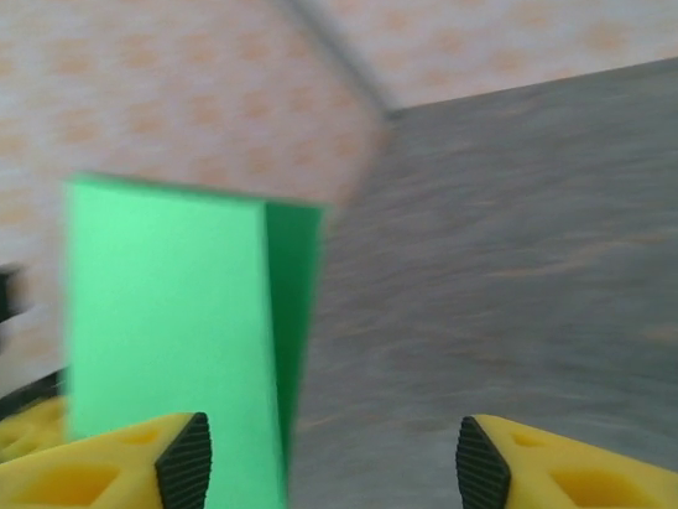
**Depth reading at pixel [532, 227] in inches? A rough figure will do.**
I'd say 22 inches.

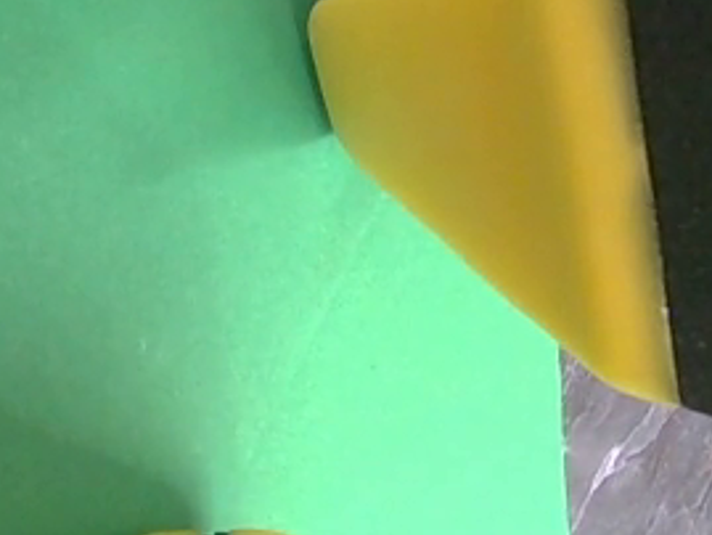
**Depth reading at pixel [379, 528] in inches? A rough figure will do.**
I'd say 4 inches.

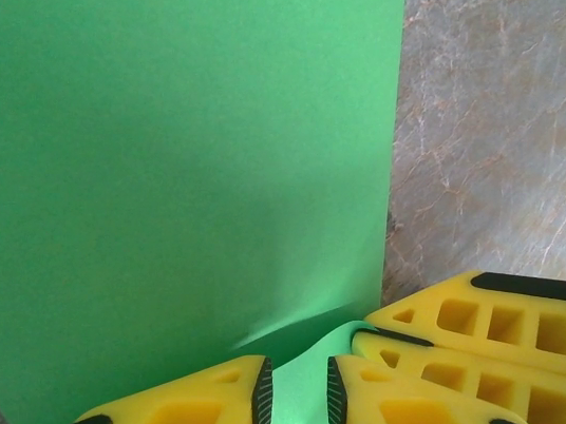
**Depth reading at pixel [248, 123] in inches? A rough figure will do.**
I'd say 3 inches.

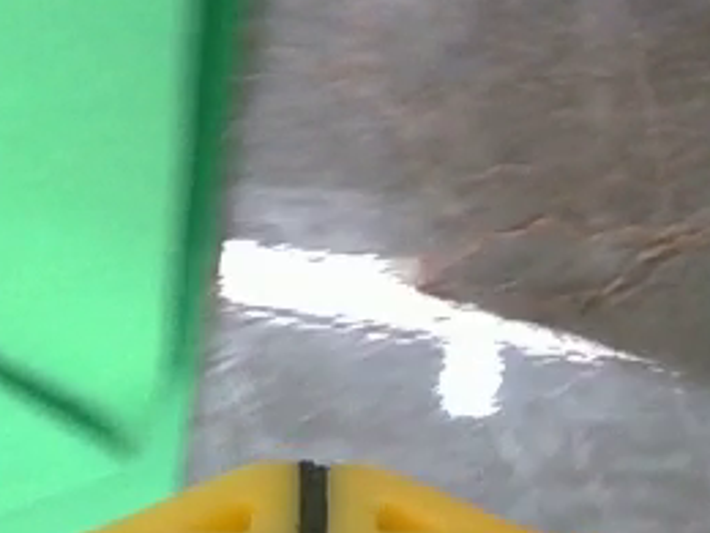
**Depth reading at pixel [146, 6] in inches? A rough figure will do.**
I'd say 4 inches.

